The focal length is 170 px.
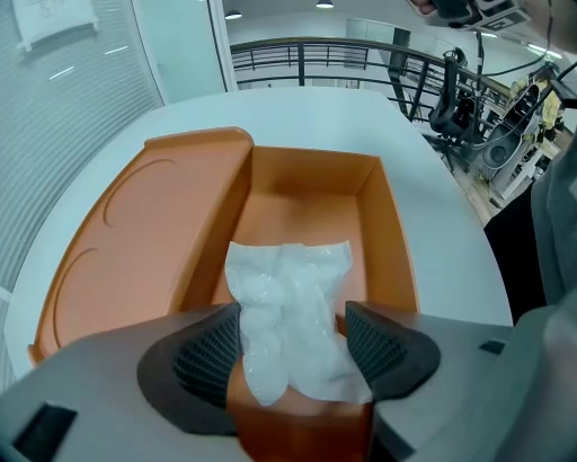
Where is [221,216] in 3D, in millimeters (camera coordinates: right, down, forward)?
(-51, -10, 124)

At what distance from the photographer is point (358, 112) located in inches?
12.65

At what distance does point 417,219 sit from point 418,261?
0.053 metres

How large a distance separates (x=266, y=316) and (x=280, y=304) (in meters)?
0.011

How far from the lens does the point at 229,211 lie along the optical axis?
139 mm

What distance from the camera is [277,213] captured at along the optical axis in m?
0.180

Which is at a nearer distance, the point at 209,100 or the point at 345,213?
the point at 345,213

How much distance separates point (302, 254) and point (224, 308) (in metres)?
0.059

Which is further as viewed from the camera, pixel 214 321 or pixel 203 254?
pixel 203 254

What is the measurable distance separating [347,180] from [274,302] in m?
0.140

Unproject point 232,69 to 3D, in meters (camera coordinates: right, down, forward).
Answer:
(-0.568, -1.559, 1.201)

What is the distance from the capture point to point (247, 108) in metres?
0.367

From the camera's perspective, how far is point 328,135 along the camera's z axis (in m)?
0.260

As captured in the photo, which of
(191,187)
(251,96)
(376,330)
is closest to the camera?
(376,330)

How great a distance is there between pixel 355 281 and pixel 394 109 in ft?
1.547

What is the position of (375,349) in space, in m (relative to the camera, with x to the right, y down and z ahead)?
(0.039, 0.055, 0.064)

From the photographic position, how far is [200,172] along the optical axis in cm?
13.1

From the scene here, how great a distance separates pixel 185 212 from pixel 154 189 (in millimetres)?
49

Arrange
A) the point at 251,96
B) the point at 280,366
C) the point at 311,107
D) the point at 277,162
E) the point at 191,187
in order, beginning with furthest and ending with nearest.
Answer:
1. the point at 251,96
2. the point at 311,107
3. the point at 277,162
4. the point at 191,187
5. the point at 280,366

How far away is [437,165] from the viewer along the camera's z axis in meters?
0.207

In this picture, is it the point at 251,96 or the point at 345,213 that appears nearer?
the point at 345,213

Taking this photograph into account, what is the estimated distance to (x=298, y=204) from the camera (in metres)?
0.185

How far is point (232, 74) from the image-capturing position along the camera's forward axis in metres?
1.243
